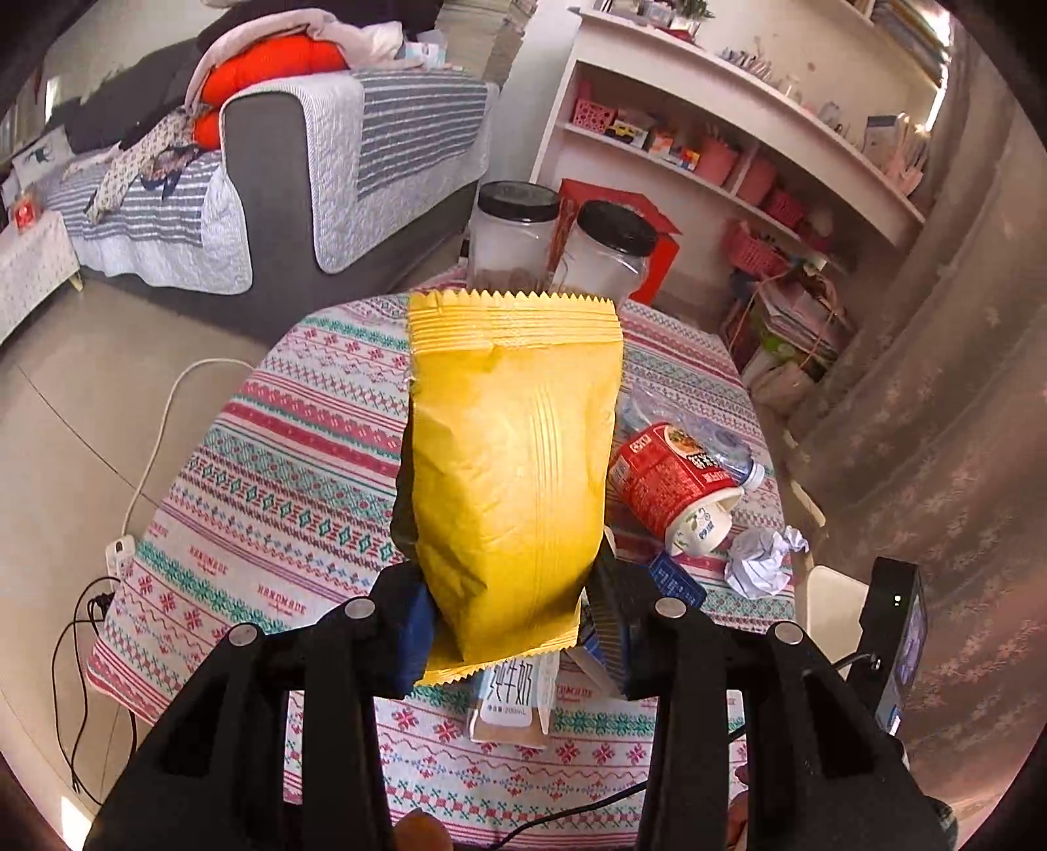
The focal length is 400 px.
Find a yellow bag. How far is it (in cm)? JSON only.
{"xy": [514, 391], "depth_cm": 7.9}
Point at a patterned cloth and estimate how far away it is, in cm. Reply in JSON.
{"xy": [270, 527], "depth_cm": 26.2}
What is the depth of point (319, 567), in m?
0.26
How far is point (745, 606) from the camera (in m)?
0.32
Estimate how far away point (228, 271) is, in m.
0.52
